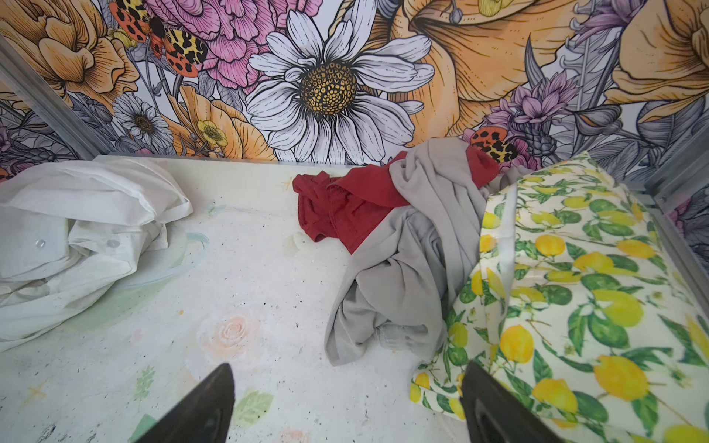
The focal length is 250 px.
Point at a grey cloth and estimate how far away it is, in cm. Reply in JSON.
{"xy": [412, 263], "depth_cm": 26.1}
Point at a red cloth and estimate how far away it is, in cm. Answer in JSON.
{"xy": [343, 206], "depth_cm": 39.5}
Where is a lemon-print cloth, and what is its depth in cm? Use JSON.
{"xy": [592, 340], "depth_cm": 16.0}
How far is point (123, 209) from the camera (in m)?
0.36
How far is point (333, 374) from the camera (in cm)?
29.0
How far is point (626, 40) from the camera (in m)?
0.30
